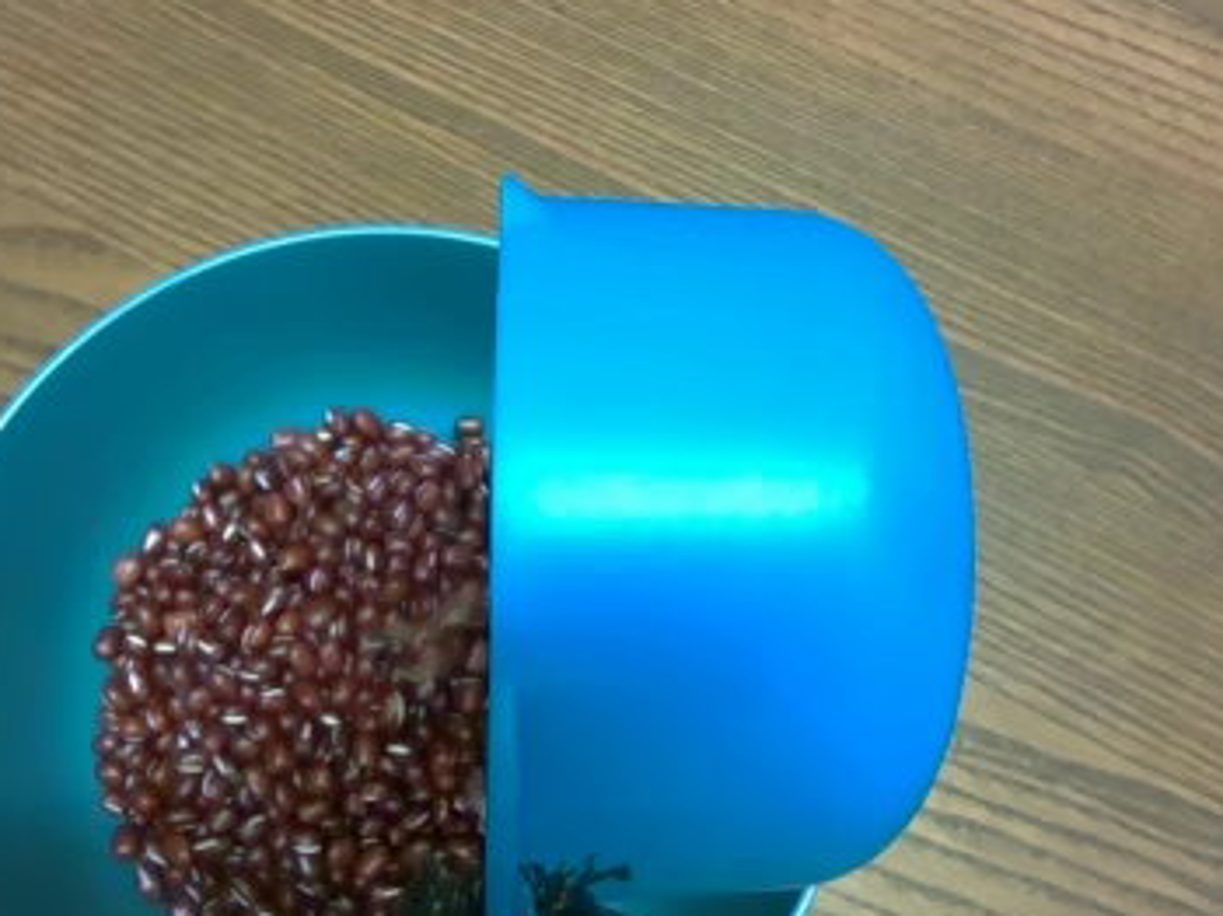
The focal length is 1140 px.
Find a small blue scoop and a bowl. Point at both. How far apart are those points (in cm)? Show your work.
Small blue scoop: at (728, 424), depth: about 10.2 cm
Bowl: at (323, 319), depth: about 23.3 cm
Difference in the image plane: about 6.9 cm
Depth difference = 23.3 - 10.2 = 13.1 cm
Straight-line distance = sqrt(difference in the image plane^2 + depth difference^2) = sqrt(6.9^2 + 13.1^2) = 14.8 cm
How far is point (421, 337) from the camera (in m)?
0.240
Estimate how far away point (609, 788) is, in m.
0.105
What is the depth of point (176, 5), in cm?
34.7
